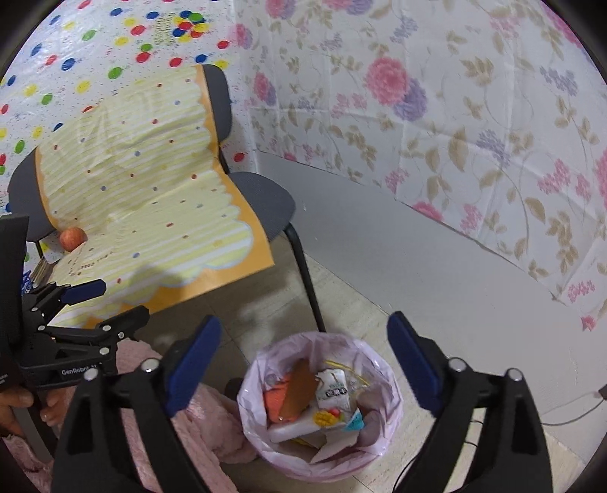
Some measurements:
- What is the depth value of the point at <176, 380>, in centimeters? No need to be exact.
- 6 centimeters
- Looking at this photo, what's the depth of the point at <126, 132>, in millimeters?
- 419 millimeters
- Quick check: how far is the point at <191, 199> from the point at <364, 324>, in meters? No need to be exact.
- 0.64 meters
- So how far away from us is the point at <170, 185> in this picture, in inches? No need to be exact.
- 22 inches
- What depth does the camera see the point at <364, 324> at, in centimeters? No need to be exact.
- 73 centimeters
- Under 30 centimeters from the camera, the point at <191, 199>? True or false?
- false
